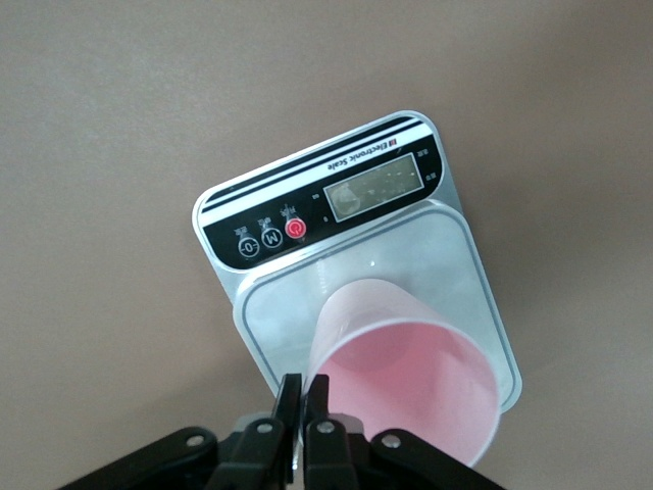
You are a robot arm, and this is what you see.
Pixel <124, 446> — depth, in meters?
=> 0.287 m.
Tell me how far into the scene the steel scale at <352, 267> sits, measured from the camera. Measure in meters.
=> 0.235 m.
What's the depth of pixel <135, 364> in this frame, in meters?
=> 0.271 m.
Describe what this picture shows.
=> A black gripper is at a cup with a pink inside, which sits on an electronic scale with a blank display on a plain brownish surface.
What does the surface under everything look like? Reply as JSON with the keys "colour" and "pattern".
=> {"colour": "greyish brown", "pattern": "plain"}
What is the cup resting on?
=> a digital scale
